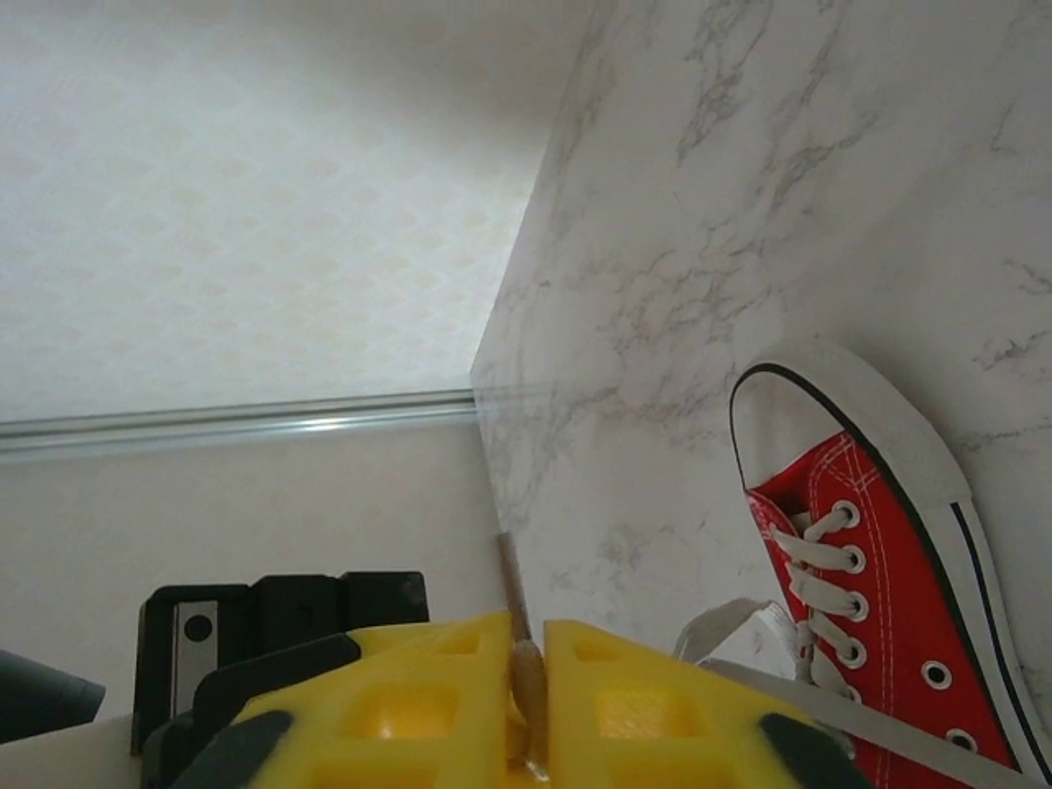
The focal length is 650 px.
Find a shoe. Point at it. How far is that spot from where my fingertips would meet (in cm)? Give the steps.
Where the fingertips would meet: at (529, 649), depth ≈ 9.3 cm
Shoe: at (857, 489), depth ≈ 22.1 cm
Forward = object depth - fingertip depth = 22.1 - 9.3 = 12.8 cm
Right of the fingertips ≈ 11.3 cm
Down from the fingertips ≈ -0.5 cm
Straight-line distance = √(forward² + right² + down²) = √(12.8² + 11.3² + (-0.5)²) = 17.1 cm
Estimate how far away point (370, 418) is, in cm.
91.8
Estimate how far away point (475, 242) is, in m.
0.661
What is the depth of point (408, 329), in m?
0.777
